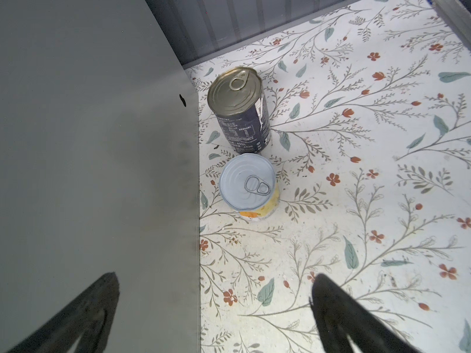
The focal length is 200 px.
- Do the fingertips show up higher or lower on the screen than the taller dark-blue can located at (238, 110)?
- Lower
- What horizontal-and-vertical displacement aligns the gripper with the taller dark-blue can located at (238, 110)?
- Right 0.032 m, up 0.041 m
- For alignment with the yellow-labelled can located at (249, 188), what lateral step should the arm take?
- Right 0.047 m
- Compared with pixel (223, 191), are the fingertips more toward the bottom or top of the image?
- Bottom
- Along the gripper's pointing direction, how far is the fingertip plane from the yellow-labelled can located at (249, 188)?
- ~0.155 m
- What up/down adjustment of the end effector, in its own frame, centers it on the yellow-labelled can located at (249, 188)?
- Down 0.043 m
